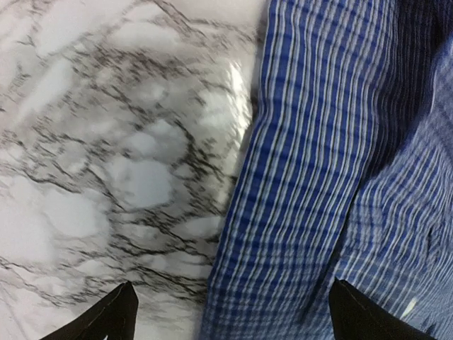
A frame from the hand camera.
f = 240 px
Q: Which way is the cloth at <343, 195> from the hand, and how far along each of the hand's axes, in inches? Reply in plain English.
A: 2.1 in to the right, 1.3 in up and 1.2 in forward in the gripper frame.
